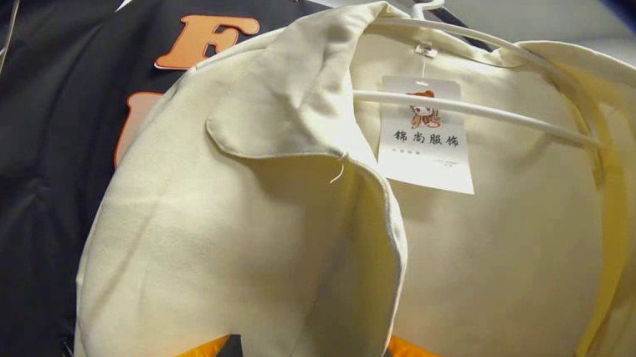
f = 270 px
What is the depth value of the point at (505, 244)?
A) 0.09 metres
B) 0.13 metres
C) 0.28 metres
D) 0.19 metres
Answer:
B
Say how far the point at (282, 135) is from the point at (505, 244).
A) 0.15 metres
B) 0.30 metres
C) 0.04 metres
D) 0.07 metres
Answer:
A
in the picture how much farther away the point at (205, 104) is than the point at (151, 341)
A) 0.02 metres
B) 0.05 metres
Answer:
B
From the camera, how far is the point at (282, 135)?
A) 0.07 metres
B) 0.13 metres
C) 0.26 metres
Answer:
B
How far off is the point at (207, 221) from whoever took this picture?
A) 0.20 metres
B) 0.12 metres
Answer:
B
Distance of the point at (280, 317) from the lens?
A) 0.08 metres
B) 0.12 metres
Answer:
B
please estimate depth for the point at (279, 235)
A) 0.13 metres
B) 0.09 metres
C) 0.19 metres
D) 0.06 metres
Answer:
A
